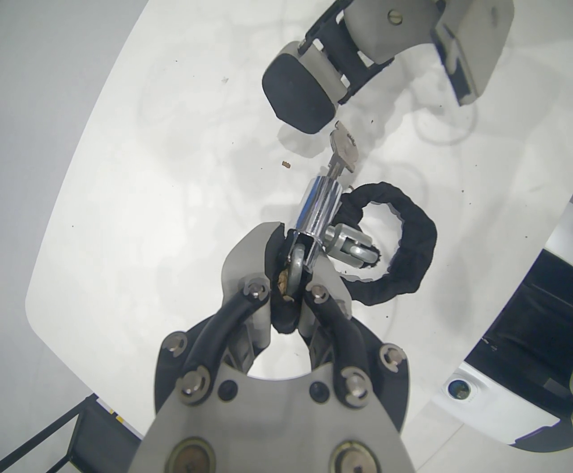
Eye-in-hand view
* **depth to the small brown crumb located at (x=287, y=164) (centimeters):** 25.7
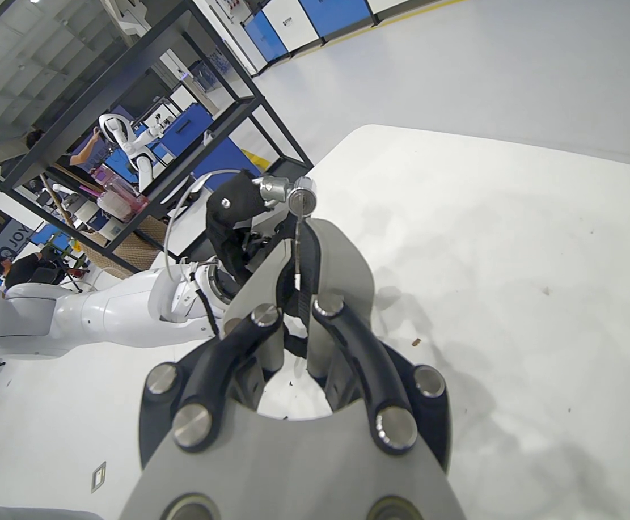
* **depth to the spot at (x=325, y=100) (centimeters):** 307.4
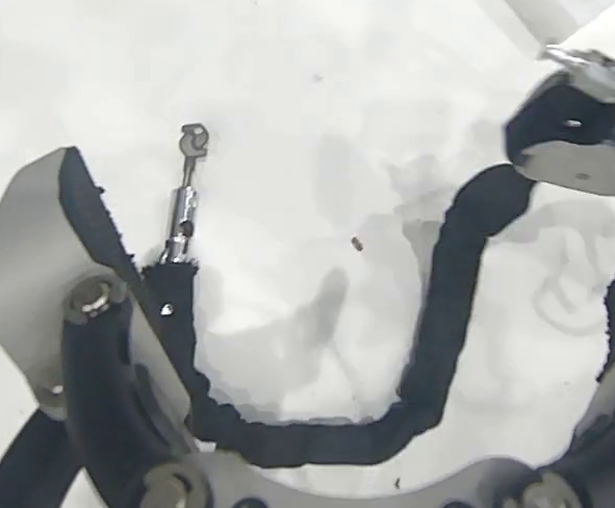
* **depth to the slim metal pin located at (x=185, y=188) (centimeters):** 35.4
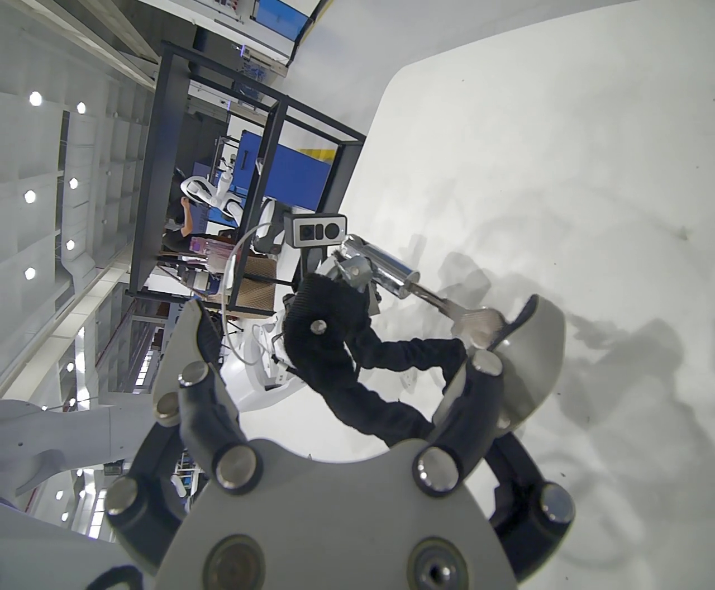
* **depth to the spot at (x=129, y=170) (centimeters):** 572.4
